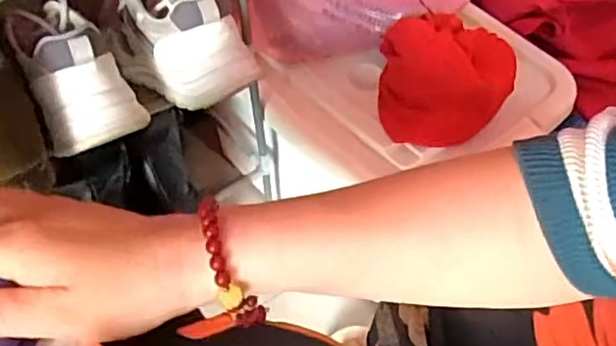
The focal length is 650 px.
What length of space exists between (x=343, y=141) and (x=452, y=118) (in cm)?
12.3

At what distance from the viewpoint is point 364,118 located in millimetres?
745

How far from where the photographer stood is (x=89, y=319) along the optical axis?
0.969ft

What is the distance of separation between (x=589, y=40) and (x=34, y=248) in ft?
2.480

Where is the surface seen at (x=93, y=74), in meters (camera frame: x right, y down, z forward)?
(-0.175, -0.081, 0.554)

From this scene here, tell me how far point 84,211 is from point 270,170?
0.504m

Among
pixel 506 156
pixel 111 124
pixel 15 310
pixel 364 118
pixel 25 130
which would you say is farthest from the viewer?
pixel 364 118

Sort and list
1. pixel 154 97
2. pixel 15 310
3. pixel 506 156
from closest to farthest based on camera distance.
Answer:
pixel 15 310, pixel 506 156, pixel 154 97

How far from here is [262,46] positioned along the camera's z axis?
0.780 metres

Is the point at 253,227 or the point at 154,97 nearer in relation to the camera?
the point at 253,227

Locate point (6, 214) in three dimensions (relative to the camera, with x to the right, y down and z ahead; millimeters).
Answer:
(-144, 20, 327)

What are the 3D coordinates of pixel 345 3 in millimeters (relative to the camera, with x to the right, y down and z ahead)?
(44, -196, 754)

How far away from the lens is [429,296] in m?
0.341

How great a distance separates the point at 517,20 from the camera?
2.780ft

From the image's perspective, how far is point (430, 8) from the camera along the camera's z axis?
74.5cm

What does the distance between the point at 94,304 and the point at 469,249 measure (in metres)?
0.179

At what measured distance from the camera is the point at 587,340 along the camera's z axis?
360 millimetres

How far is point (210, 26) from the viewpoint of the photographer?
1.917 feet

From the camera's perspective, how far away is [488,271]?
0.329m

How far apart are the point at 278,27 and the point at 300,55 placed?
0.045 meters

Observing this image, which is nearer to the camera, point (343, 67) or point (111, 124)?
point (111, 124)

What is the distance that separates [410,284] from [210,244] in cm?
10.5

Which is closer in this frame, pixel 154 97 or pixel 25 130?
pixel 25 130
